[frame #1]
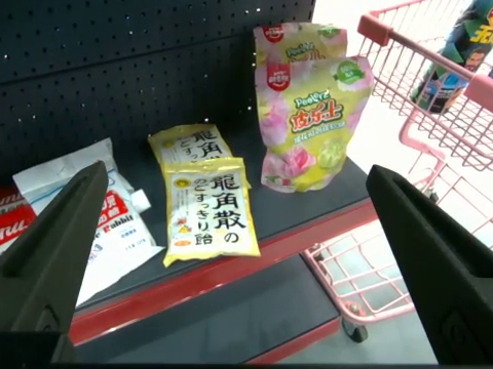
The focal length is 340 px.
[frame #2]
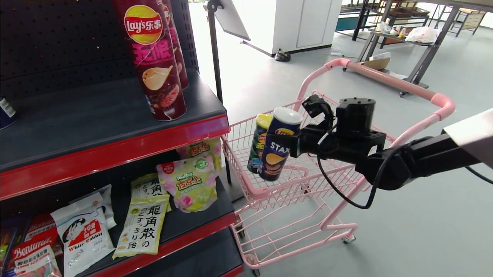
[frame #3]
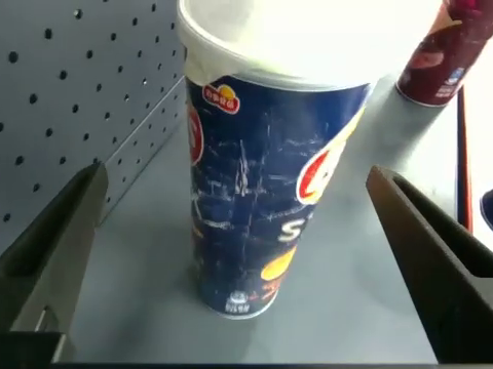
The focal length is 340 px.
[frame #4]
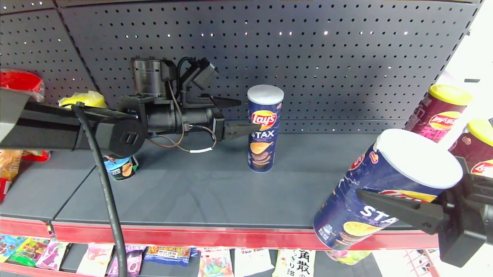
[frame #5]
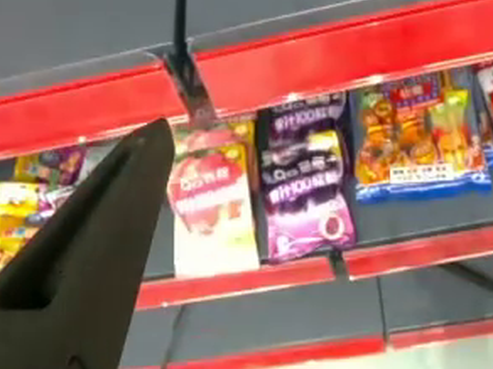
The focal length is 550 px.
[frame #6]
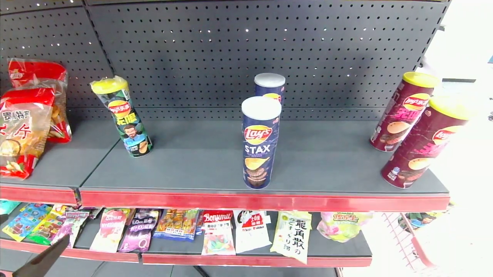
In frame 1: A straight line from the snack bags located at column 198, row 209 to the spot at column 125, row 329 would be 45.0 cm long.
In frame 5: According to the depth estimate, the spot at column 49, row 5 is 36.6 cm from the camera.
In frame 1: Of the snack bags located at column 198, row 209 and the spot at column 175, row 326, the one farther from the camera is the spot at column 175, row 326.
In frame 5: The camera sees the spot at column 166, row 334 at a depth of 111.8 cm.
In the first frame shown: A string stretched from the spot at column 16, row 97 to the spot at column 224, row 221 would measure 35.9 cm.
